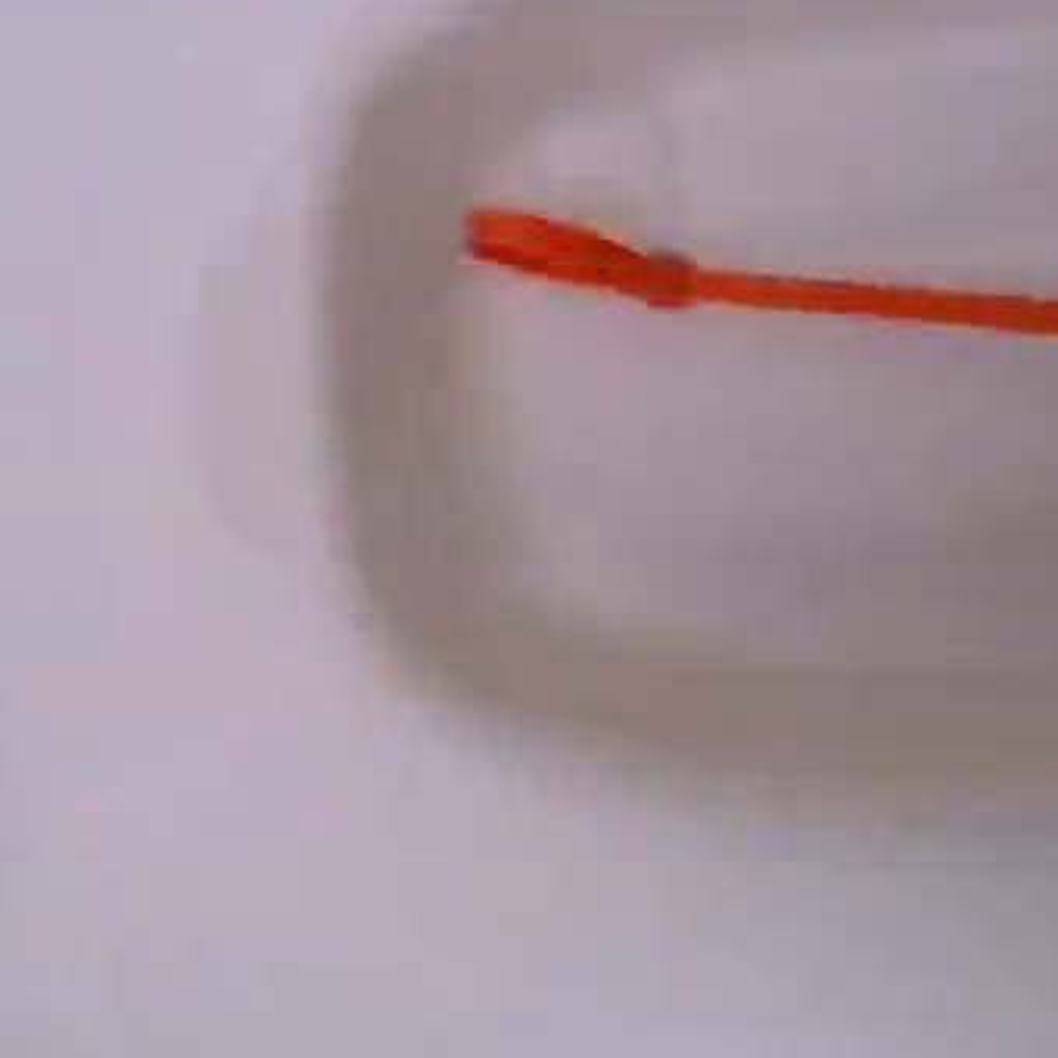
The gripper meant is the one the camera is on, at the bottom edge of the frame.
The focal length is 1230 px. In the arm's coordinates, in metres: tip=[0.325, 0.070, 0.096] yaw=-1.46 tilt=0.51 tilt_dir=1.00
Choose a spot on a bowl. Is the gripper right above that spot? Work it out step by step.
Bowl: at (860, 567)
Spot straight below the gripper: (864, 677)
Offset right in the image ~ -0.002 m
Offset up in the image ~ 0.019 m
Image right, in the arm's axes = (cos(yaw), sin(yaw)) = (cos(-1.46), sin(-1.46)) = (0.111, -0.994)
Image up, in the arm's axes = (-sin(yaw), cos(yaw)) = (0.994, 0.111)
Move = offset right * image right + offset up * image up = -0.002 * (0.111, -0.994) + 0.019 * (0.994, 0.111) = (0.019, 0.004) m
New position = tip + move = (0.325, 0.070) + (0.019, 0.004) = (0.344, 0.074) m
Distance to move = sqrt(0.019**2 + 0.004**2) = 0.019 m
Lined up (within 0.02 m)? 0.019 < 0.02, so yes
